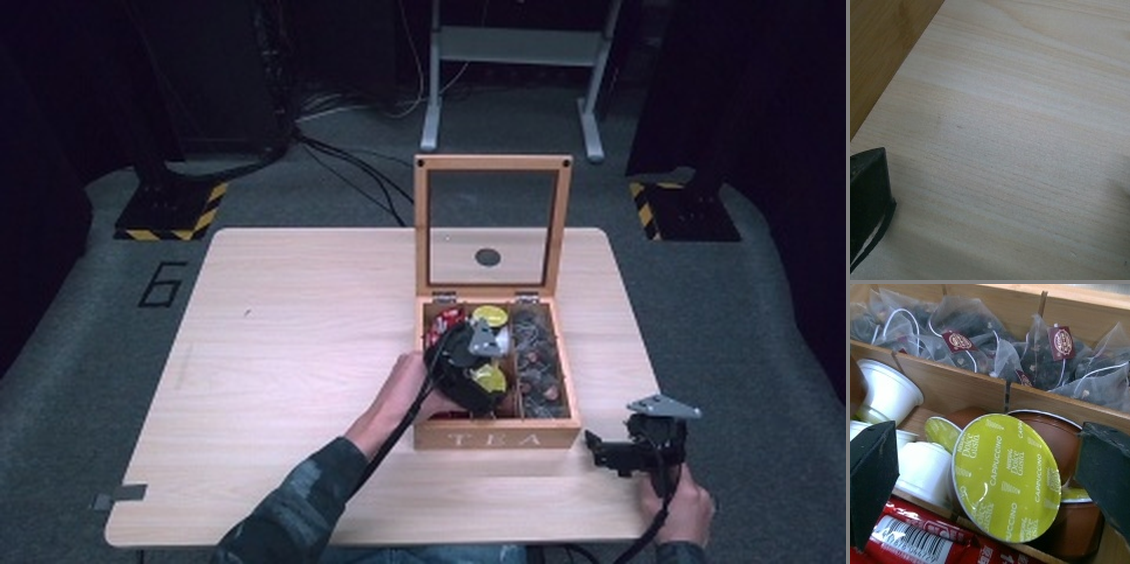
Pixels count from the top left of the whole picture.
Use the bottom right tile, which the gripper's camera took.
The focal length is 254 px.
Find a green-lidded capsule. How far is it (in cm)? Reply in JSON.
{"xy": [1005, 477], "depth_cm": 9.1}
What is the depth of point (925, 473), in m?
0.129
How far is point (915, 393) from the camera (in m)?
0.175
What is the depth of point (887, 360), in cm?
15.7
